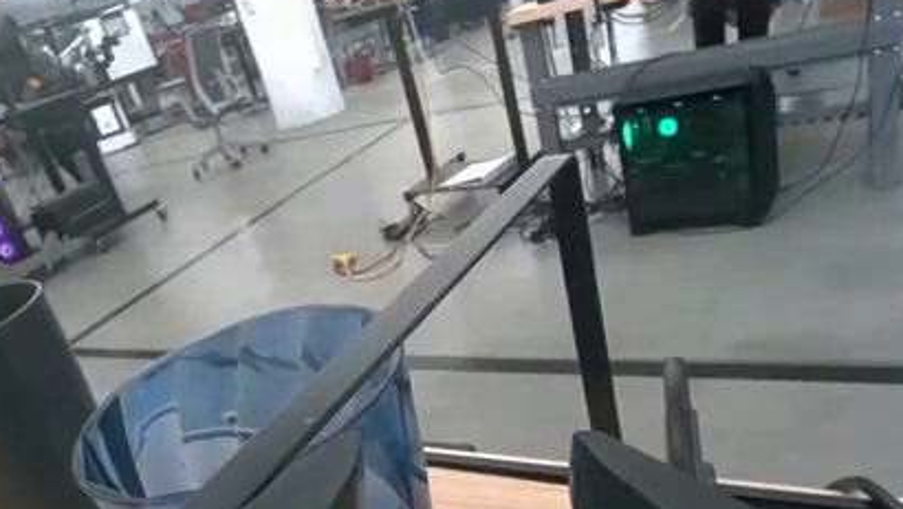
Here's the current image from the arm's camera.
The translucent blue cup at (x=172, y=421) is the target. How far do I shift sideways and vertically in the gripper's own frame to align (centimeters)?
The in-plane displacement from the gripper axis to the translucent blue cup at (x=172, y=421) amounts to 7.9 cm to the left and 4.5 cm down.

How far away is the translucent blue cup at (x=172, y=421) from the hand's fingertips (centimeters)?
The distance from the fingertips to the translucent blue cup at (x=172, y=421) is 13.3 cm.

